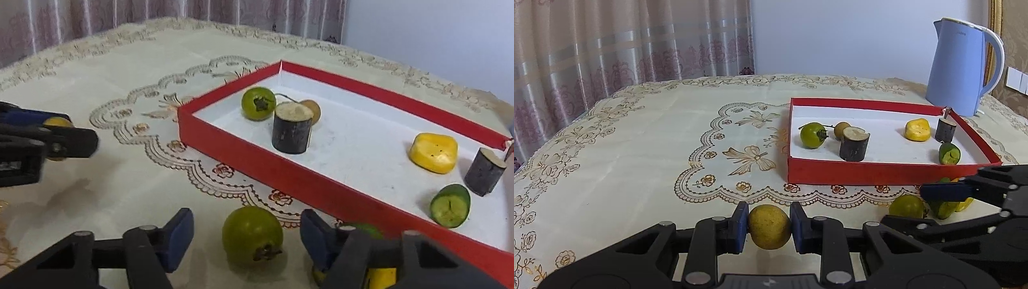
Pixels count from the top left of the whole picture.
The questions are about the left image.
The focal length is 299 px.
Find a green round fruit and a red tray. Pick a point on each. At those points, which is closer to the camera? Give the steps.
Green round fruit: at (252, 235), depth: about 15.2 cm
Red tray: at (295, 183), depth: about 20.3 cm
Compare the depths: 15.2 < 20.3
Closer to the camera: green round fruit
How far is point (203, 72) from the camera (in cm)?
41.9
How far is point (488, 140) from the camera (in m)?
0.252
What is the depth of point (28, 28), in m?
0.679
